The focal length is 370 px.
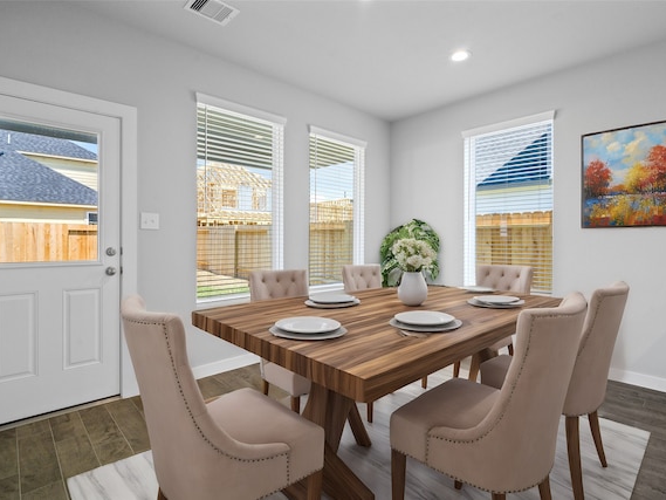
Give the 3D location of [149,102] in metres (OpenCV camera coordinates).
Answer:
(-1.40, -1.13, 2.85)

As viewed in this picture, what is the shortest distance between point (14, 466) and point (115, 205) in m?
1.62

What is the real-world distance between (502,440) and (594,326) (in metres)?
0.76

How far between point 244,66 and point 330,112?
112cm

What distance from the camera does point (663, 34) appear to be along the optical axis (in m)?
2.85

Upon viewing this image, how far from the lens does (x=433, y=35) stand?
288 cm

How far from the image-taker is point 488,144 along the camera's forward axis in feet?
13.2

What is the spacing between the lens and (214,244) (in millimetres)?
3301

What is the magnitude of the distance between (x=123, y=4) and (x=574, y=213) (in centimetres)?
393

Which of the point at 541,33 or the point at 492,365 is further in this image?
the point at 541,33

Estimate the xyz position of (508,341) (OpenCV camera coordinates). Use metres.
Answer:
(1.25, 0.65, 2.66)

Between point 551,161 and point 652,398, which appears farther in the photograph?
point 551,161

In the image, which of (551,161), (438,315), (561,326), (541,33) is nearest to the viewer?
(561,326)

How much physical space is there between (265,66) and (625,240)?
3.44m

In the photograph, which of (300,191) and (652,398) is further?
(300,191)

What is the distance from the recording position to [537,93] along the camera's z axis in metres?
3.62

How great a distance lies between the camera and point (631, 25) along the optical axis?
2732 mm

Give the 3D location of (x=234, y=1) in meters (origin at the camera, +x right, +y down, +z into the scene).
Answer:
(-0.65, -1.65, 2.48)

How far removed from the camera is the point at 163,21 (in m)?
2.70

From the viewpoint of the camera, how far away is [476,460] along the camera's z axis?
1155mm

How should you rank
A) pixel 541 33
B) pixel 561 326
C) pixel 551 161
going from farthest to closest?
pixel 551 161 → pixel 541 33 → pixel 561 326

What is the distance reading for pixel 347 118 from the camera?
4367mm

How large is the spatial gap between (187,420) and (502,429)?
0.90m
